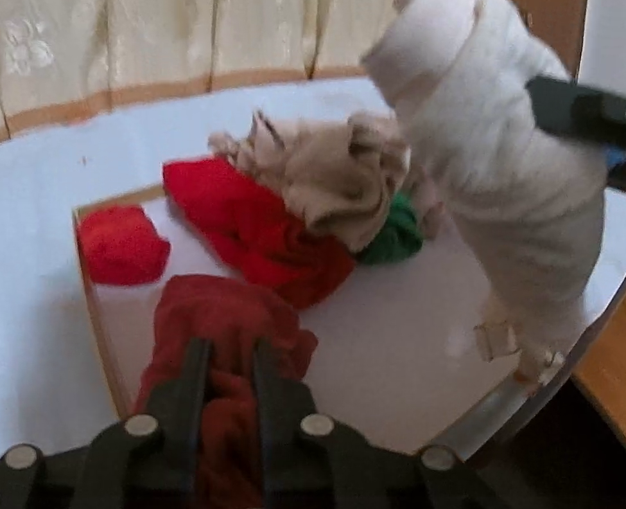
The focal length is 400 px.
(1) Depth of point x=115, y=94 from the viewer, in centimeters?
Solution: 48.0 centimeters.
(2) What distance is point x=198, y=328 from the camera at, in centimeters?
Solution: 11.9 centimeters.
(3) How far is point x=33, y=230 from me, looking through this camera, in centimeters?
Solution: 27.5 centimeters.
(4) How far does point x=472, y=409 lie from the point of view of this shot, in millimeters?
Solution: 190 millimeters.
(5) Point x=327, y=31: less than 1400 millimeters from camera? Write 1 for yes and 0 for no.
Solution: 1
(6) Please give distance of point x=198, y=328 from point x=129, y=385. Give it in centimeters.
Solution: 10.0 centimeters.
